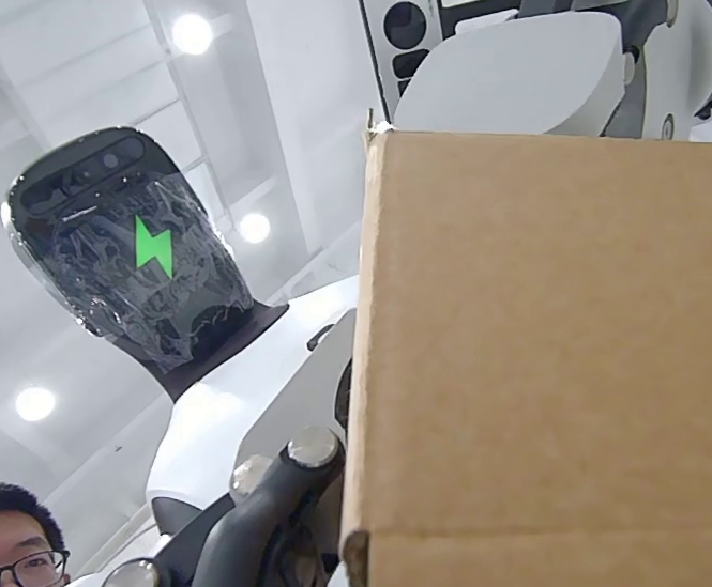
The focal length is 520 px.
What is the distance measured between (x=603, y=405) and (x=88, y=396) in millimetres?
4822

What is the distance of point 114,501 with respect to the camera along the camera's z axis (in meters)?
4.412

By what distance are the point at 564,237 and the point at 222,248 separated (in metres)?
0.458

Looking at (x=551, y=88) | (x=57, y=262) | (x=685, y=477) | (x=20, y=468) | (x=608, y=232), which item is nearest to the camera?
(x=685, y=477)

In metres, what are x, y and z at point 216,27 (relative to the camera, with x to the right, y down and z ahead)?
(-1.069, -2.021, 4.150)

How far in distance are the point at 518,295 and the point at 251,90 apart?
462.8 cm

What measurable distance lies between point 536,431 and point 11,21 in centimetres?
449.1

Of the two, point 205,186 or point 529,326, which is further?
point 205,186

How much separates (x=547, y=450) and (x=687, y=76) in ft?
0.530

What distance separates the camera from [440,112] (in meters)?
0.123

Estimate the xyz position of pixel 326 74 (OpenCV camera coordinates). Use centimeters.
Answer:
(-28.0, -191.2, 467.3)

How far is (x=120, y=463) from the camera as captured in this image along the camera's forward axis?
4.382 m

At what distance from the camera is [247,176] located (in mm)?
4646

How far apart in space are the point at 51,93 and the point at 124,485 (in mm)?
3035

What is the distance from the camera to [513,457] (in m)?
0.059

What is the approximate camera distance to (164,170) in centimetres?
49.9

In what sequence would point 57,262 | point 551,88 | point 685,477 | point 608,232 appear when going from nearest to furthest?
point 685,477 → point 608,232 → point 551,88 → point 57,262

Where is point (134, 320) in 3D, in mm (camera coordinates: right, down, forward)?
(-191, 25, 469)

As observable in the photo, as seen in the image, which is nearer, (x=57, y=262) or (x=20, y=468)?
(x=57, y=262)

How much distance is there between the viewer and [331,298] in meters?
0.431

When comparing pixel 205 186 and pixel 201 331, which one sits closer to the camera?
pixel 201 331

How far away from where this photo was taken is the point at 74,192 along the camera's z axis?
46.3 cm

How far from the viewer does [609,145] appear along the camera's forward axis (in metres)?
0.099
